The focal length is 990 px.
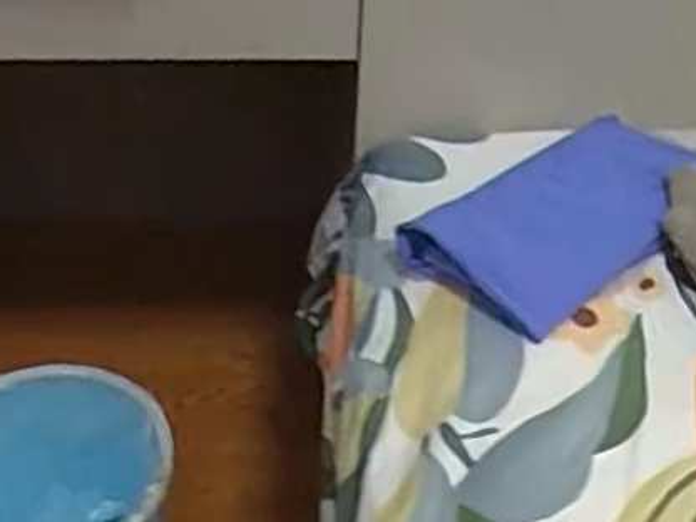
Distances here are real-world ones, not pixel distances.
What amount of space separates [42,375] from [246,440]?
0.365 meters

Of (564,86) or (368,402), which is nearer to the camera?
(368,402)

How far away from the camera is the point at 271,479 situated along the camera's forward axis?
122.2 cm

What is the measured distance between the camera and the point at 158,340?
54.62 inches

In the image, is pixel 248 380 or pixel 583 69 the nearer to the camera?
pixel 583 69

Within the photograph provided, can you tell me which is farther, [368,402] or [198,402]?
[198,402]

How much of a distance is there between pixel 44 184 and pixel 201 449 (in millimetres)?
397

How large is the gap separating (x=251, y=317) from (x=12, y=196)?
1.165 feet

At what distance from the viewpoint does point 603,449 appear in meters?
0.653

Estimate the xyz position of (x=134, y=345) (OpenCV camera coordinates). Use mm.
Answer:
(-297, 118, 1390)

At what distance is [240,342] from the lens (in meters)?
1.388

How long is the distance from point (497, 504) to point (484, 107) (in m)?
0.519

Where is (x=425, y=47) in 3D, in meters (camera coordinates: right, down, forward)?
(0.074, -0.204, 0.946)

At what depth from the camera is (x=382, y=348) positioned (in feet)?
2.473

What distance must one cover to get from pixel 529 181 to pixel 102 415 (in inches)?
19.73

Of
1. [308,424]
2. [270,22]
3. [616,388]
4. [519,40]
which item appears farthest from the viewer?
[308,424]

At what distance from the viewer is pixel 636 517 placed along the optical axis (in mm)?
617

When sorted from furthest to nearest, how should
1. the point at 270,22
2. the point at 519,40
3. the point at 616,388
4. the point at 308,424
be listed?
the point at 308,424, the point at 519,40, the point at 270,22, the point at 616,388

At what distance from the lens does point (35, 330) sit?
138.2 centimetres

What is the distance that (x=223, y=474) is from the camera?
126.2 cm

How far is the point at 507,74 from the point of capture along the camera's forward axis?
1006 mm

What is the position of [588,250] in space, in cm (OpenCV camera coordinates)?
(18.9, -0.9, 77.6)

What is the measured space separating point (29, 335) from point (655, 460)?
97.4 cm
